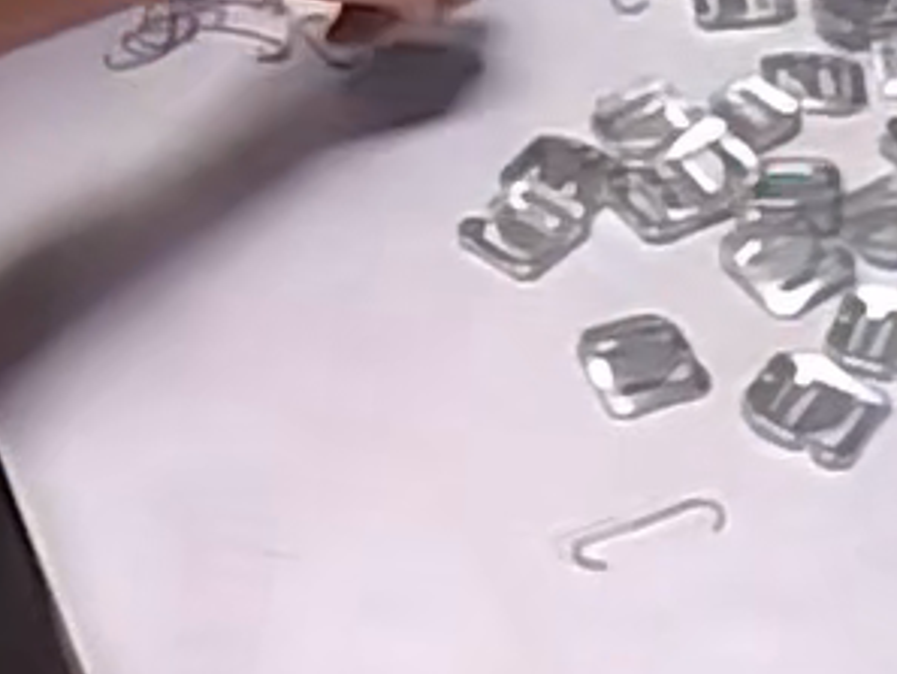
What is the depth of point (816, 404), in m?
0.54
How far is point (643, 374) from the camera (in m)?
0.56
